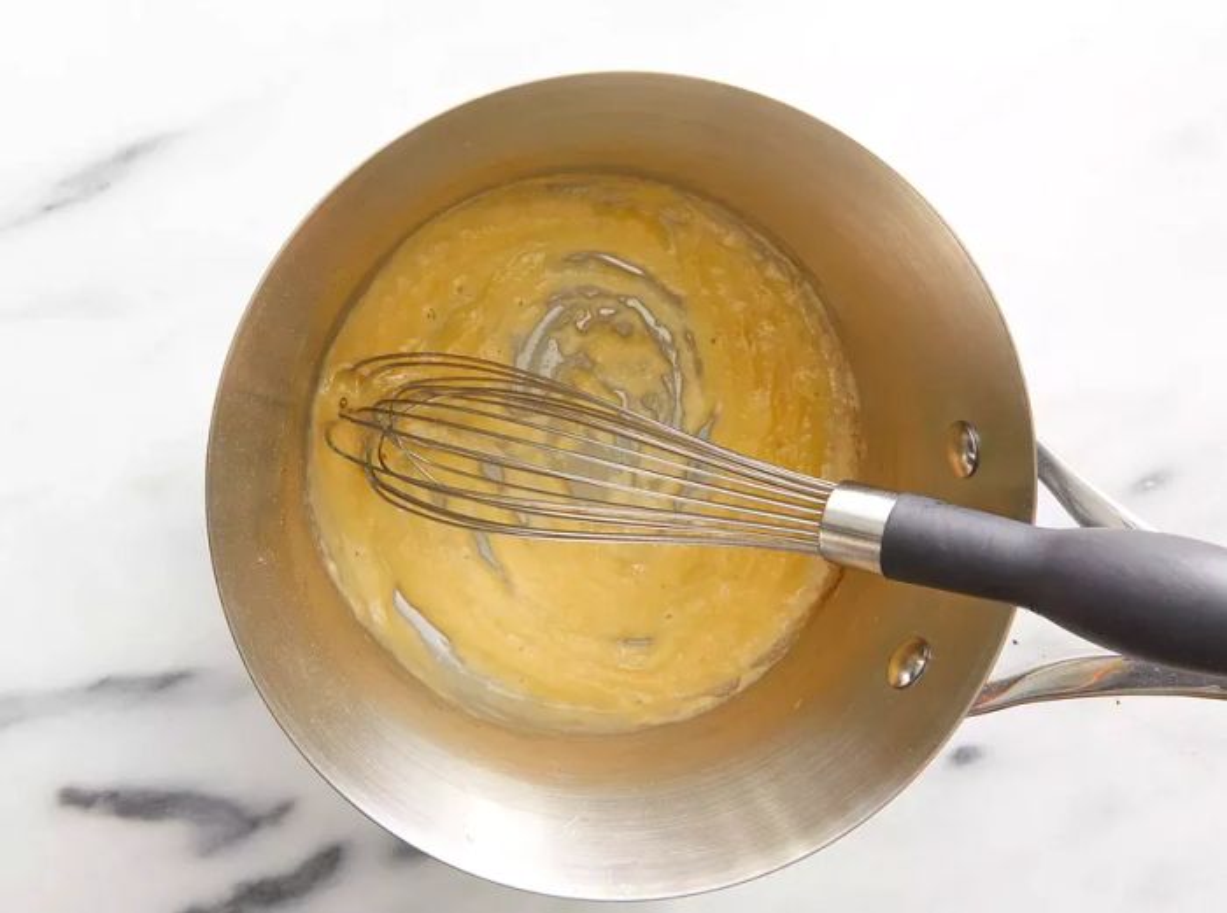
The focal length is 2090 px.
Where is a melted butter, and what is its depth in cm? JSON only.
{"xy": [621, 344], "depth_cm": 54.4}
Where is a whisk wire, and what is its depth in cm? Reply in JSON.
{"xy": [560, 461], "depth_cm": 54.2}
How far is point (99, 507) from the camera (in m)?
0.51
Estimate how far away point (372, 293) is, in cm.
51.2
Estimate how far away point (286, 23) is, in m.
0.51
